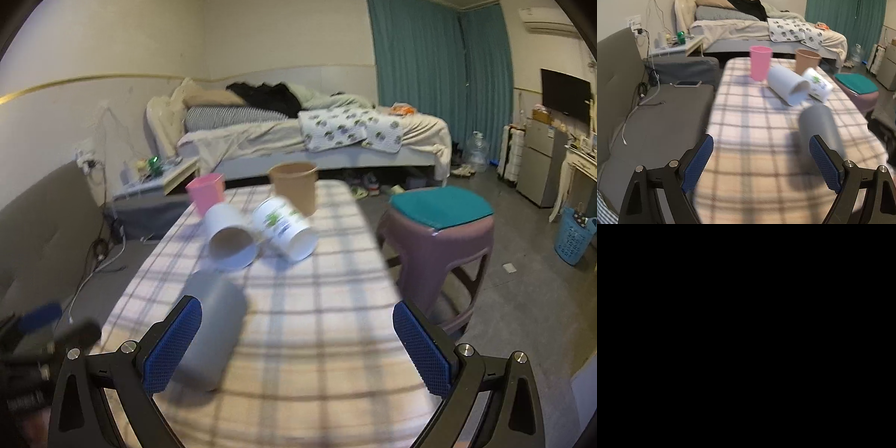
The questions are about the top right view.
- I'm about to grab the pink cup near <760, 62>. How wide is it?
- I'd put it at 0.056 meters.
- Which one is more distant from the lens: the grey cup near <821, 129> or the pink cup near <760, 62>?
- The pink cup is deeper.
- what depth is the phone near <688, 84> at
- 0.709 meters from the camera.
